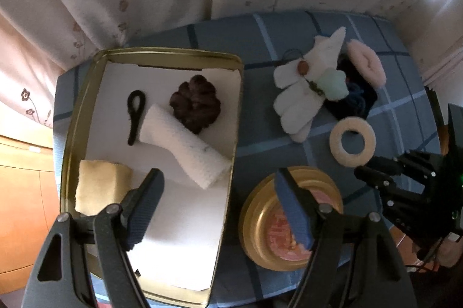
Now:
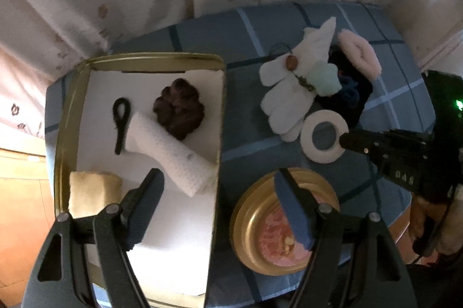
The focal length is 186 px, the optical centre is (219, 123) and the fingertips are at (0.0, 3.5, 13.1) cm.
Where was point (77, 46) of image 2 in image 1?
[94, 37]
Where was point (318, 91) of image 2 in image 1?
[327, 95]
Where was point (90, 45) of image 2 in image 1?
[107, 37]
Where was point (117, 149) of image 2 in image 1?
[130, 140]
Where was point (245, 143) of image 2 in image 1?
[259, 140]
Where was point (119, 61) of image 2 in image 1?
[137, 54]
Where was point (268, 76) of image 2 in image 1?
[281, 78]
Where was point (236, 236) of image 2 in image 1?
[245, 230]
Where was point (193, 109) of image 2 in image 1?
[211, 105]
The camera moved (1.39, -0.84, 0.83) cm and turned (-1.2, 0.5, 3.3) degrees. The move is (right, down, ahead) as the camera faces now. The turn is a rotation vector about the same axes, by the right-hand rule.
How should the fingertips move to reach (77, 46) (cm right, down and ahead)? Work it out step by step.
Match in image 1: (94, 37)
Lens distortion: too large to triangulate
Depth by eye ≈ 19.6 cm
Right of the camera ≈ -20.9 cm
Down from the camera ≈ -11.3 cm
Offset = (right, down, depth) - fingertips = (-20.9, -11.3, 19.6) - (0.0, 3.5, 13.1) = (-20.9, -14.8, 6.5) cm
If I closed now, would that point be between the fingertips? no
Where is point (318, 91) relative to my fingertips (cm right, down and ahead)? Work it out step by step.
Match in image 1: (327, 95)
Lens distortion: too large to triangulate
Depth by eye ≈ 18.4 cm
Right of the camera ≈ 11.0 cm
Down from the camera ≈ -3.6 cm
Offset = (right, down, depth) - fingertips = (11.0, -3.6, 18.4) - (0.0, 3.5, 13.1) = (11.0, -7.1, 5.3) cm
If I closed now, would that point be between the fingertips? no
